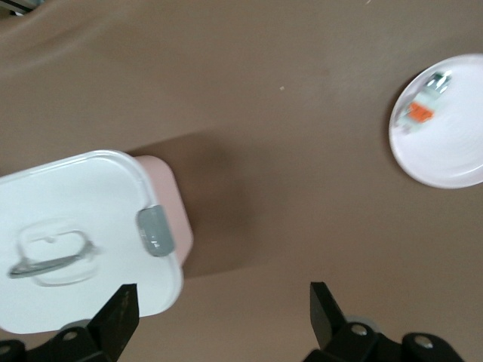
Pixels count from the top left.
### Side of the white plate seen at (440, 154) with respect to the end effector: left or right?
Right

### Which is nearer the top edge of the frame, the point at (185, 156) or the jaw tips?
The point at (185, 156)

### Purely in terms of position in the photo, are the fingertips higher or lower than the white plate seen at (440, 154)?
Lower

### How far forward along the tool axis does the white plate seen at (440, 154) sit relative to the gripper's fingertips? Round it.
Around 28 centimeters

